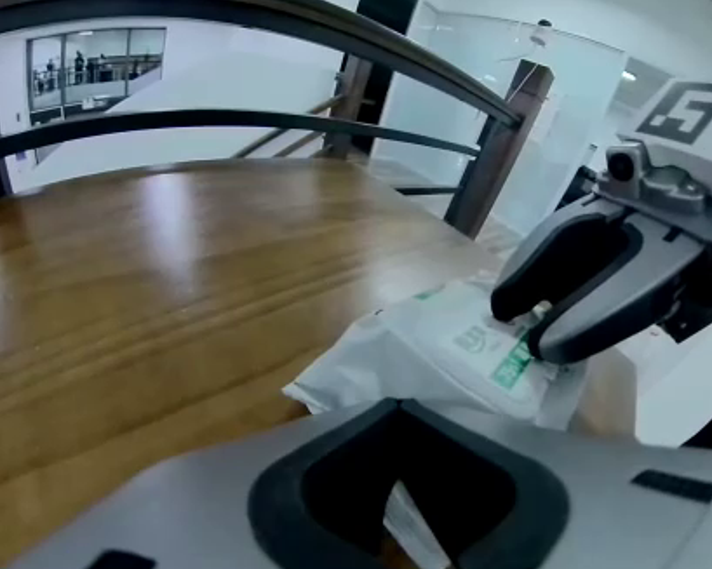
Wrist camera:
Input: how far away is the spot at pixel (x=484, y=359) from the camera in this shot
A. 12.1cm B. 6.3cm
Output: A
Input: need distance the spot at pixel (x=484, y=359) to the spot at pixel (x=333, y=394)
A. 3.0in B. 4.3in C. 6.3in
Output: A
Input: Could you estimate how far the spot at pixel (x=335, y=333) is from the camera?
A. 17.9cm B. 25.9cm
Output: A
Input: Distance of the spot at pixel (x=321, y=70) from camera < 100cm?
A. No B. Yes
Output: A
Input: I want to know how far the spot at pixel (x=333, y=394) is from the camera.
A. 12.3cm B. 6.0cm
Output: A
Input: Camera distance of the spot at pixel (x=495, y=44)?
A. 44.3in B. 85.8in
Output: B
